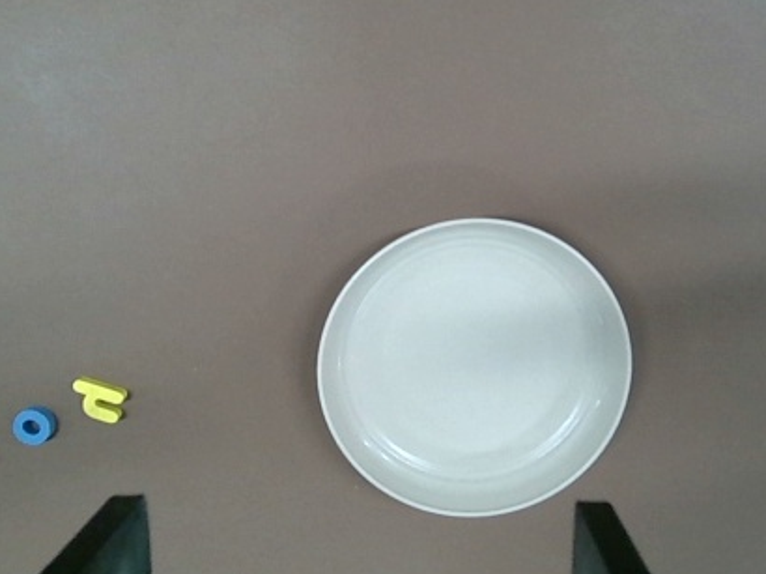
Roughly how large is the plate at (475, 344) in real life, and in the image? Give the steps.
Real size ≈ 19.8 cm
Opposite edges: (318, 367), (630, 367)
Size in the image = 630 − 318 = 312 px
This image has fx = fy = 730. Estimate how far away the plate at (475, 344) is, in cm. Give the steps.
Depth = focal length × real size ÷ size in the image = 730 × 19.8 ÷ 312 = 46.3 cm
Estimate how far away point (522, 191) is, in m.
0.456
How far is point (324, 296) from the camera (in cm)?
46.8
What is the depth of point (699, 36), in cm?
43.9
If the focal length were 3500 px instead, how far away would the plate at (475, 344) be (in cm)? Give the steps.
Depth = focal length × real size ÷ size in the image = 3500 × 19.8 ÷ 312 = 222.1 cm
